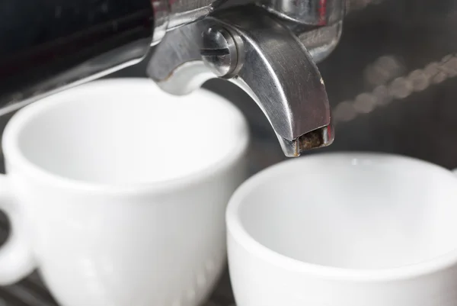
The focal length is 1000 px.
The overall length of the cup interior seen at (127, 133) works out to 8 centimeters.
